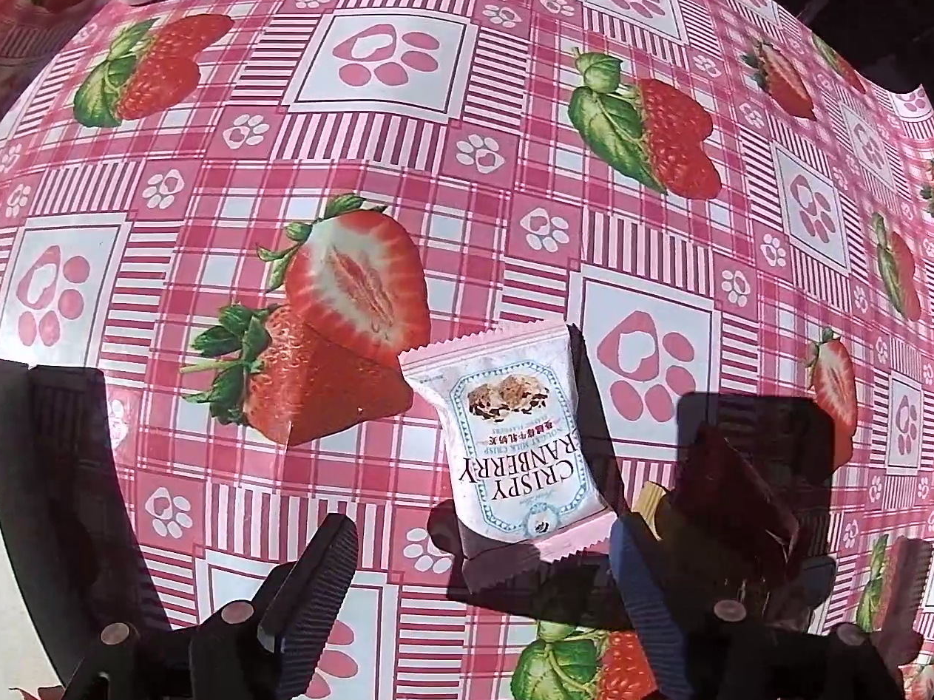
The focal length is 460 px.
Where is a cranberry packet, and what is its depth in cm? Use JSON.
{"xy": [520, 436], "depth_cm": 13.0}
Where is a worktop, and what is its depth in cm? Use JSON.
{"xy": [383, 55], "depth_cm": 14.0}
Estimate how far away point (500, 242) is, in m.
0.150
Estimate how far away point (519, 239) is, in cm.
15.1
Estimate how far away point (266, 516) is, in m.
0.128
